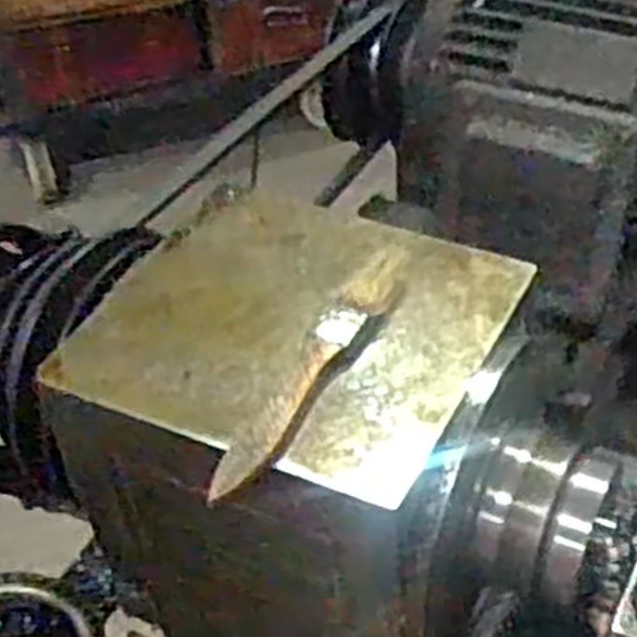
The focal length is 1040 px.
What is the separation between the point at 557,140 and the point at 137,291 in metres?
0.283

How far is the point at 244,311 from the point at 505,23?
13.15 inches

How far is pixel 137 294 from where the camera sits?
48.8 cm

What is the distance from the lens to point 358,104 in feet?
2.674

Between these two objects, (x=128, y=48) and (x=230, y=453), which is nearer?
(x=230, y=453)

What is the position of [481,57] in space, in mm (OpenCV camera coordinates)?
(111, -174, 712)

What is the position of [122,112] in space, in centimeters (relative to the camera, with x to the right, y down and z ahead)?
(-40.4, -42.5, 226.6)

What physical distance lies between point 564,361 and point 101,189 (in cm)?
173.6

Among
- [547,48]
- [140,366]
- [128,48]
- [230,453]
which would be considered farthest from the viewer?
[128,48]

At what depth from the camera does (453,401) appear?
421 millimetres

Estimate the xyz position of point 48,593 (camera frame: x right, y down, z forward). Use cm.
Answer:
(-17.2, 17.6, 66.9)

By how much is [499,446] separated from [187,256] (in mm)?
174

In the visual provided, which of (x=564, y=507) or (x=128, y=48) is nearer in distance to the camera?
(x=564, y=507)

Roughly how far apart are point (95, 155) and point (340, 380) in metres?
1.937

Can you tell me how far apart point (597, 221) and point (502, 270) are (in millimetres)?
179

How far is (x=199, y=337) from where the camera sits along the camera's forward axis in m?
0.466

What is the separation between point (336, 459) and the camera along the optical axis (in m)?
0.399

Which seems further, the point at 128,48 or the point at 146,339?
the point at 128,48

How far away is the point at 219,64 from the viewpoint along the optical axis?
224.8 centimetres

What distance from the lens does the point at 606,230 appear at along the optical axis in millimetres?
635

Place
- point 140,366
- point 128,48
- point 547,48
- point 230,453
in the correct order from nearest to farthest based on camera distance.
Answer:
point 230,453, point 140,366, point 547,48, point 128,48

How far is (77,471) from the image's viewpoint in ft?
1.798

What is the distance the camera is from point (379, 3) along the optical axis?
0.811 meters
